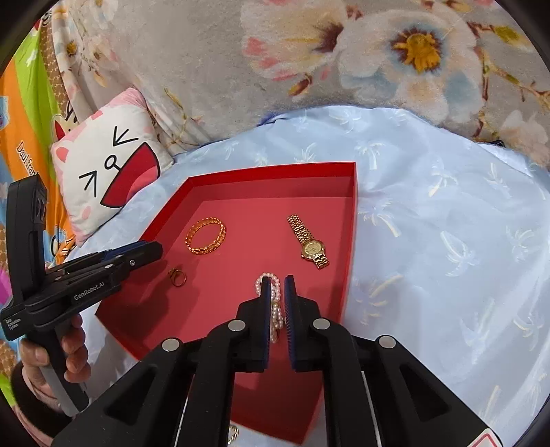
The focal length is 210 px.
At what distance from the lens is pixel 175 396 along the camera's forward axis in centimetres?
4.9

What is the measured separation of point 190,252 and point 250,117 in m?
0.293

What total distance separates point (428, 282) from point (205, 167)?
402mm

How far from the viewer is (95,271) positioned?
0.339 ft

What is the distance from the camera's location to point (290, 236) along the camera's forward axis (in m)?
0.228

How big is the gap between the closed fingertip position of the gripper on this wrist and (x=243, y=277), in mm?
90

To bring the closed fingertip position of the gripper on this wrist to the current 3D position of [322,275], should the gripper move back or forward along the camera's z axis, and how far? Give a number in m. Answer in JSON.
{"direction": "forward", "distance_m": 0.058}

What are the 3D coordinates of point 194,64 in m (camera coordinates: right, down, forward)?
(-0.156, -0.318, 0.288)

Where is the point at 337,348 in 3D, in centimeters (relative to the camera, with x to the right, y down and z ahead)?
(2.1, 4.0, 6.3)

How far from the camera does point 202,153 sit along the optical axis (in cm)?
43.9

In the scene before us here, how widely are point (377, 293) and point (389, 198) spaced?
0.361 feet

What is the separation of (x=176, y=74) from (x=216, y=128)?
162mm

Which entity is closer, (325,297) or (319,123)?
(325,297)

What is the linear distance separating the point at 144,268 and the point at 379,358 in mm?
273

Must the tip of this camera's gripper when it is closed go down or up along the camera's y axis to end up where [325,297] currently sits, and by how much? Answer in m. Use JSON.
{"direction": "down", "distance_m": 0.020}

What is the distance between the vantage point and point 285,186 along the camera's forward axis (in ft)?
0.857

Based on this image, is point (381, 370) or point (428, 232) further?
point (428, 232)

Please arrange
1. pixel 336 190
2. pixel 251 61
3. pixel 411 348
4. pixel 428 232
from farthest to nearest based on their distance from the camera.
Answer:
1. pixel 251 61
2. pixel 336 190
3. pixel 428 232
4. pixel 411 348

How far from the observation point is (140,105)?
443 mm

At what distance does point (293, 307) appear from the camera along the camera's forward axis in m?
0.091

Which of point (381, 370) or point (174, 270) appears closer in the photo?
point (381, 370)

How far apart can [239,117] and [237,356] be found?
43.3 cm

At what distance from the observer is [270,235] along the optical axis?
0.782 ft

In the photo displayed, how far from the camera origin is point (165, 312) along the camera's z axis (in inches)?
8.10

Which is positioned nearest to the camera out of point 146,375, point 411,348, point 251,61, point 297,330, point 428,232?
point 146,375

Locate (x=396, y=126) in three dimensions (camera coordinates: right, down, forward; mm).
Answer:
(164, -143, 232)

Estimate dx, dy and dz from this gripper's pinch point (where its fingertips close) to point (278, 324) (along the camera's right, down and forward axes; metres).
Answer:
(0.001, 0.039, 0.033)
